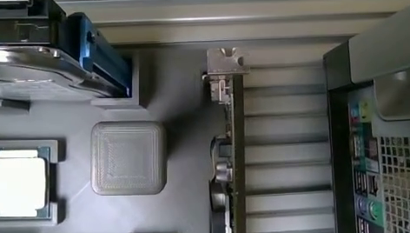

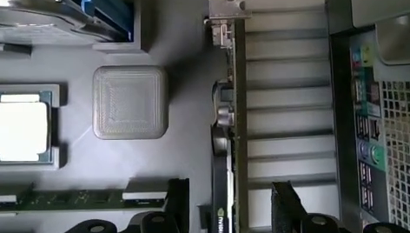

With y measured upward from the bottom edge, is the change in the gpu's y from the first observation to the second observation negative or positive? positive
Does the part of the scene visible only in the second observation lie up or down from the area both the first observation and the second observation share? down
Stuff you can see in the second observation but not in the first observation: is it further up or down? down
